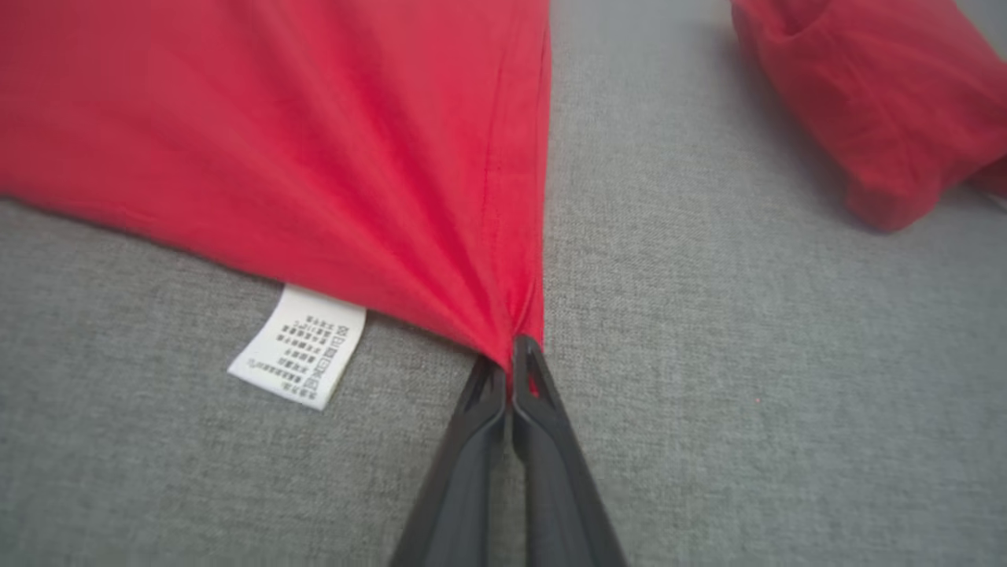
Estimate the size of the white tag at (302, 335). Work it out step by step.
Real size: about 2.6 cm
Edges: (274, 393), (322, 295)
Apparent size = sqrt((322 - 274)^2 + (393 - 295)^2) = 109 px
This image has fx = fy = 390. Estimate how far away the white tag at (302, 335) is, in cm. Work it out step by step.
Depth = focal length * real size / apparent size = 390 * 2.6 / 109 = 9.3 cm
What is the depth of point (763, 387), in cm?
10.7
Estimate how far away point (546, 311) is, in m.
0.110
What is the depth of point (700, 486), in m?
0.094
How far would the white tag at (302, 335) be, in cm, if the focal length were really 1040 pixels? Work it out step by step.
Depth = focal length * real size / apparent size = 1040 * 2.6 / 109 = 24.8 cm
